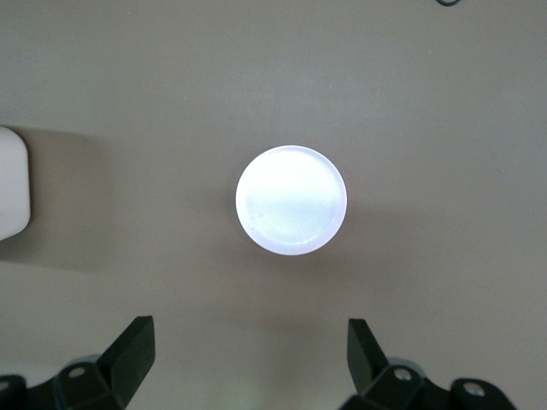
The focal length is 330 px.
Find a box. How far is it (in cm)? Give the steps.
Position in the image: (13, 184)
Edges: (15, 131), (15, 234)
Span in pixels = 234 - 131 = 103 px
Real span ≈ 17.9 cm
Depth = focal length * real span / span in pixels = 330 * 17.9 / 103 = 57.3 cm
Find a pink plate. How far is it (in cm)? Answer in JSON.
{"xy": [291, 199], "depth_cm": 56.5}
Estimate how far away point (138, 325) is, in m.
0.140
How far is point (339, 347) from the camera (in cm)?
61.0
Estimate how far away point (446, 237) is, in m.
0.557
